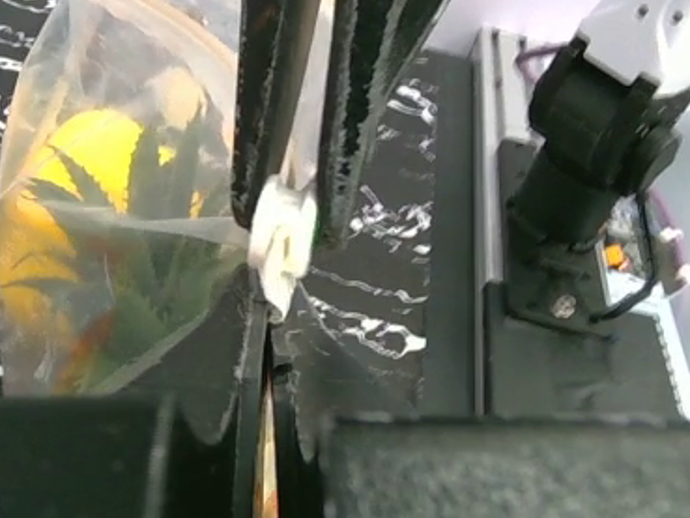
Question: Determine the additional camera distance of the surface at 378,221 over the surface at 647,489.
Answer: approximately 489 millimetres

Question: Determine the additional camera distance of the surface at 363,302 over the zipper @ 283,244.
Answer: approximately 351 millimetres

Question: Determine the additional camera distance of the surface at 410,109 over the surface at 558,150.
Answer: approximately 145 millimetres

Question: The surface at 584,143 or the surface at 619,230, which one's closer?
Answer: the surface at 584,143

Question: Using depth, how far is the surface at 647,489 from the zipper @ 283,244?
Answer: approximately 86 millimetres

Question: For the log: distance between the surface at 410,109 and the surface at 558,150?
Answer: approximately 177 millimetres

